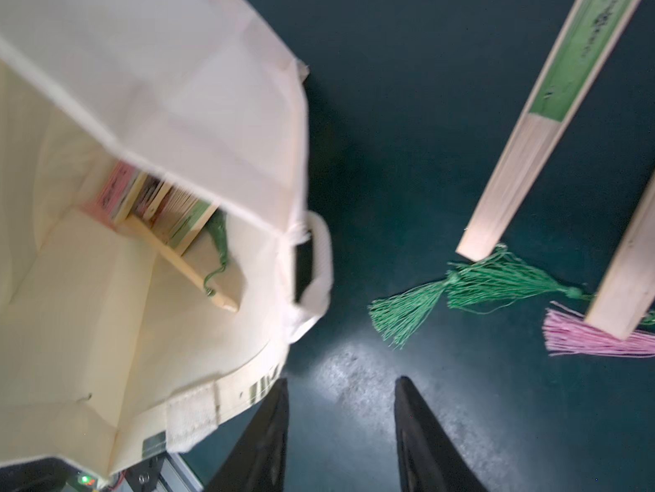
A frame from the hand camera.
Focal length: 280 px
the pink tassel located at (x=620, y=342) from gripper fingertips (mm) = 195
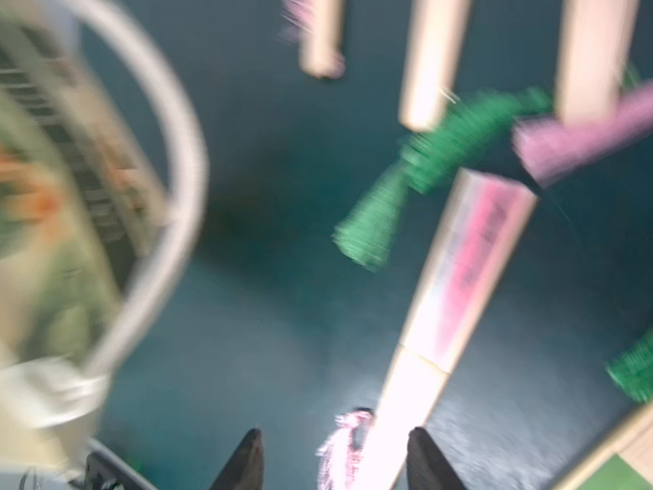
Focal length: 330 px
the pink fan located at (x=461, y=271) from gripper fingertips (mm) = 150
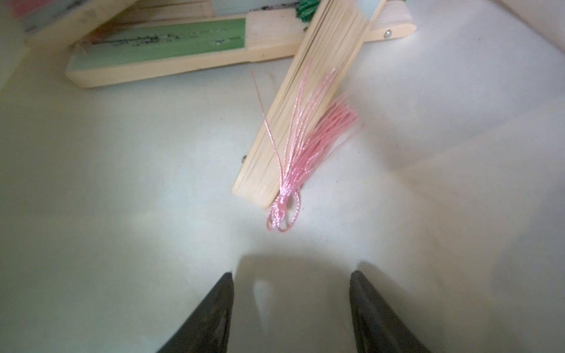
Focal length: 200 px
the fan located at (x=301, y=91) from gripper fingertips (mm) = 91
